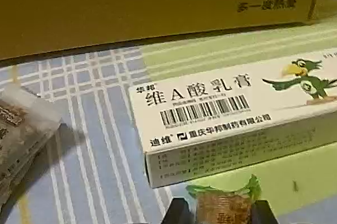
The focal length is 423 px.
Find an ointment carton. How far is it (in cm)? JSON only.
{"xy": [268, 115], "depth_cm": 18.0}
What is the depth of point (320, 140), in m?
0.20
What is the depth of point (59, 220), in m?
0.17
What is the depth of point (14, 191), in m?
0.17
